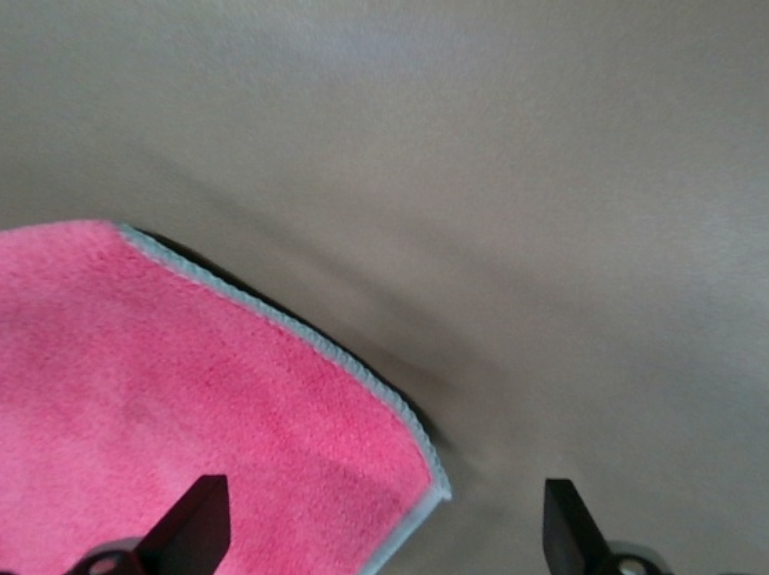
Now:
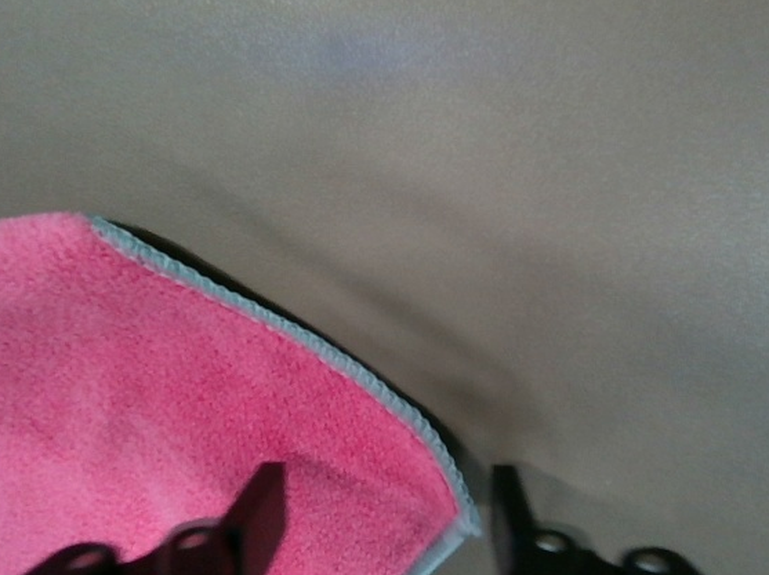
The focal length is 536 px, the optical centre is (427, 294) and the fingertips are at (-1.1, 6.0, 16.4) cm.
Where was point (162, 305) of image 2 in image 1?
[178, 301]
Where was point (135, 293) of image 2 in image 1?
[156, 290]
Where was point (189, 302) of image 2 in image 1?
[203, 299]
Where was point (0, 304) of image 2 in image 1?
[36, 298]
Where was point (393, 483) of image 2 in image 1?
[376, 459]
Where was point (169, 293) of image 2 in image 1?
[185, 291]
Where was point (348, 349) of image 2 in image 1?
[339, 341]
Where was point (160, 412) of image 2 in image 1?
[172, 396]
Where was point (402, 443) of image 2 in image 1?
[384, 423]
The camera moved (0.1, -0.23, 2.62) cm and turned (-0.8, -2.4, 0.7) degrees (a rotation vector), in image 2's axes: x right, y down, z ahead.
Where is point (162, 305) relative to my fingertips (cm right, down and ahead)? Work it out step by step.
Match in image 1: (178, 301)
Lens distortion: small
Corrected for the turn = (178, 301) rotated by (0.8, 2.4, -0.7) degrees = (205, 296)
Shift in x = 205 - 162 = 43 px
Pixels from centre = 205 - 427 = -222 px
Depth = (focal length * move right - pixels from centre * move ahead) / shift = (536 * 0.1 - (-222) * 2.62) / 43 = (53.6 - (-581.64)) / 43 = 635.24 / 43 = 14.8 cm
Right of the camera = (x - centre x) * depth / focal length = (162 - 427) * 14.8 / 536 = -7.3 cm
Down from the camera = (y - centre y) * depth / focal length = (305 - 294) * 14.8 / 536 = 0.3 cm
Offset = (right, down, depth) - fingertips = (-7.3, 0.3, 14.8) - (-1.1, 6.0, 16.4) = (-6.2, -5.7, -1.6) cm
Between the fingers? no
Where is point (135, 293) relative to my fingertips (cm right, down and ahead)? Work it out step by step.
Match in image 1: (156, 290)
Lens distortion: small
Corrected for the turn = (156, 290) rotated by (0.8, 2.4, -0.7) degrees = (184, 286)
Shift in x = 184 - 135 = 49 px
Pixels from centre = 184 - 427 = -243 px
Depth = (focal length * move right - pixels from centre * move ahead) / shift = (536 * 0.1 - (-243) * 2.62) / 49 = (53.6 - (-636.66)) / 49 = 690.26 / 49 = 14.1 cm
Right of the camera = (x - centre x) * depth / focal length = (135 - 427) * 14.1 / 536 = -7.7 cm
Down from the camera = (y - centre y) * depth / focal length = (293 - 294) * 14.1 / 536 = 0.0 cm
Offset = (right, down, depth) - fingertips = (-7.7, 0.0, 14.1) - (-1.1, 6.0, 16.4) = (-6.6, -6.0, -2.3) cm
Between the fingers? no
